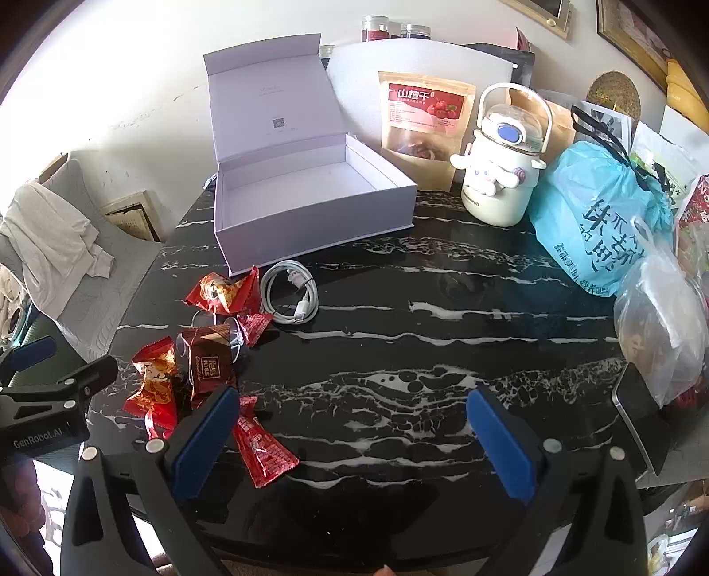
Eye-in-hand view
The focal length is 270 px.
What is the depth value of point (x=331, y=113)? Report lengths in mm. 387 millimetres
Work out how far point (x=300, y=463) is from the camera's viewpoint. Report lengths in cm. 16 centimetres
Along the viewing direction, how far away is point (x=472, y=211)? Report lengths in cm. 33 centimetres
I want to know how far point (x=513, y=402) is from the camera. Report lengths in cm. 19 centimetres
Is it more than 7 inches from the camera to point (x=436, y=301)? yes
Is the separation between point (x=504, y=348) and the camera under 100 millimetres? no
